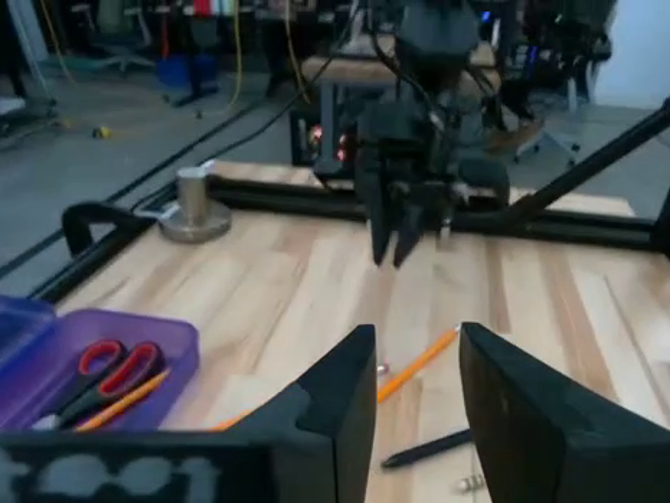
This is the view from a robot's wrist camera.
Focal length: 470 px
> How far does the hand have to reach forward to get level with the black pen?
7.6 inches.
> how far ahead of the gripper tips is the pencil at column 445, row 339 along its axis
12.9 inches.
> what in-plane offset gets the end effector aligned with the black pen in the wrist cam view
0.9 inches right, then 8.1 inches down.
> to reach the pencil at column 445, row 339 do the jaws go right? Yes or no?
Yes.
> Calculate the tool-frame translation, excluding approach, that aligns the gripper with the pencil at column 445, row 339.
2.2 inches right, then 7.1 inches down.
